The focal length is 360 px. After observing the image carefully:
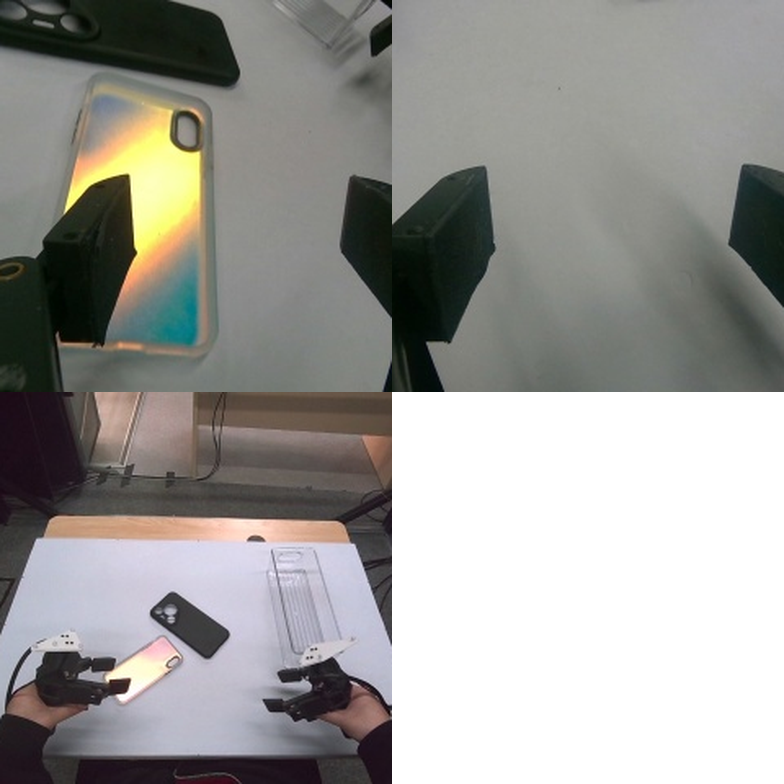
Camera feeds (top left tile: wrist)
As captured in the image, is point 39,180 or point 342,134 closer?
point 39,180

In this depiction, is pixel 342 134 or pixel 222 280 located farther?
pixel 342 134

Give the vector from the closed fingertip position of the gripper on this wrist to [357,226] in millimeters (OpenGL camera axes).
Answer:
(34, -1, 13)

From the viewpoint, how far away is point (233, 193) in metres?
0.207

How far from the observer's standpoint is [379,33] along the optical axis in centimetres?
30.3

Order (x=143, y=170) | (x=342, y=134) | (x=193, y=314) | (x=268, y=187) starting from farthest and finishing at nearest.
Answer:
(x=342, y=134), (x=268, y=187), (x=143, y=170), (x=193, y=314)

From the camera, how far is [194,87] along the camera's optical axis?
242 millimetres

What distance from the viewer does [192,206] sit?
0.626 ft

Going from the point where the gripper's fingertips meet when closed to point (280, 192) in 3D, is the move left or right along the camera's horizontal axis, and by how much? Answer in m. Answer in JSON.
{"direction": "right", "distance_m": 0.041}

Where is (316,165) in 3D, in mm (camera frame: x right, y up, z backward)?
(85, 21, -249)

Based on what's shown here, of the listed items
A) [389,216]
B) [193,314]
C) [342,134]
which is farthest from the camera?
[342,134]

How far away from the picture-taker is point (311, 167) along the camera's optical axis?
246 millimetres

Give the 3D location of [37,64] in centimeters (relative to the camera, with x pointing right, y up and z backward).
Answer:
(-9.0, 7.4, -20.0)

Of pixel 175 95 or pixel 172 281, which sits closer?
pixel 172 281

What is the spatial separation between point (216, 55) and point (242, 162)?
0.089m

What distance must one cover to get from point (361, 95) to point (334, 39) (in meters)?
0.071

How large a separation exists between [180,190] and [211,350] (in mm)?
82

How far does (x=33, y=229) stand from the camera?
0.154 metres

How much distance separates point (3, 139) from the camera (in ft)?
0.557

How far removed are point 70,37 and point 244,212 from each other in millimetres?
142

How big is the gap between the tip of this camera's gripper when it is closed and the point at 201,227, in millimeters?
74

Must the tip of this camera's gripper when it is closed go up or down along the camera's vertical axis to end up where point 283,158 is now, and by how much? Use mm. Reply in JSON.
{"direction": "up", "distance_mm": 32}

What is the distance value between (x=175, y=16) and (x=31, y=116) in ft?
0.455

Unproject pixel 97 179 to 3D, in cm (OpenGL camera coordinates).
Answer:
(-4.9, 0.9, -17.8)

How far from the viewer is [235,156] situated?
223mm

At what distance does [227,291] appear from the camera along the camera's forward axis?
17.3cm

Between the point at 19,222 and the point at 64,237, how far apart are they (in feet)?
0.308
